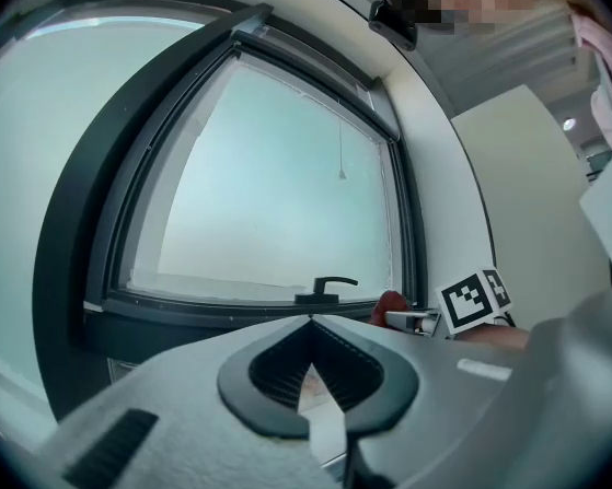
nearer item, the cloth at (390, 303) vs pixel (328, 299): the cloth at (390, 303)
the handle at (321, 286) depth (from camera): 38.4 cm
distance camera to pixel (227, 220): 32.3 cm
